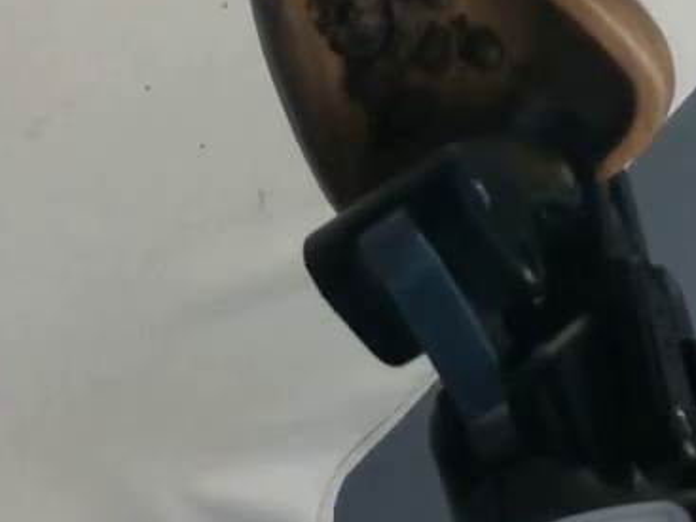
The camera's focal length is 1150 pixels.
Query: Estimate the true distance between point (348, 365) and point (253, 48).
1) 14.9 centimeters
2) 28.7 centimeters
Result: 2
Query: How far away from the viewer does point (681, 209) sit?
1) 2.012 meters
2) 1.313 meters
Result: 2
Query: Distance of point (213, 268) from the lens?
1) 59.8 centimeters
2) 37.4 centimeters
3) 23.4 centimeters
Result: 1
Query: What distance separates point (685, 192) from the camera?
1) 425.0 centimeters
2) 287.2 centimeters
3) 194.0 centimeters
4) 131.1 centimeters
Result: 4
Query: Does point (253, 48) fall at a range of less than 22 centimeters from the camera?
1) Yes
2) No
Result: 2
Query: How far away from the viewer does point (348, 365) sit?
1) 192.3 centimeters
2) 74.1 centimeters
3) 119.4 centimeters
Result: 2
